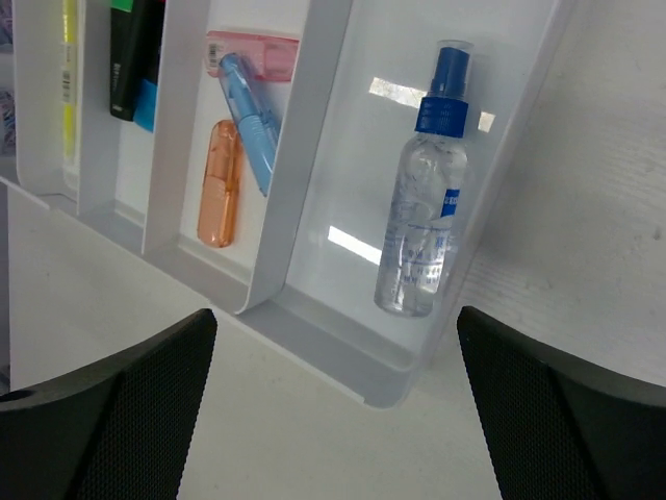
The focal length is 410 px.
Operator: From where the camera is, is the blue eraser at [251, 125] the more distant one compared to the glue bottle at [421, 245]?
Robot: Yes
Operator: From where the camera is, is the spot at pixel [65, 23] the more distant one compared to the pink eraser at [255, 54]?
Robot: Yes
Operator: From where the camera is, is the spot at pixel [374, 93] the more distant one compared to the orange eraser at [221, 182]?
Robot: No
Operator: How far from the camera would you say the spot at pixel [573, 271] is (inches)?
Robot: Approximately 7.8 inches
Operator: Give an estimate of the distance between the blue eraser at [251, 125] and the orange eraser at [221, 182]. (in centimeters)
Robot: Approximately 5.0 centimeters
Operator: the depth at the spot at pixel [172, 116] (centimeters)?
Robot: Approximately 27.2 centimeters
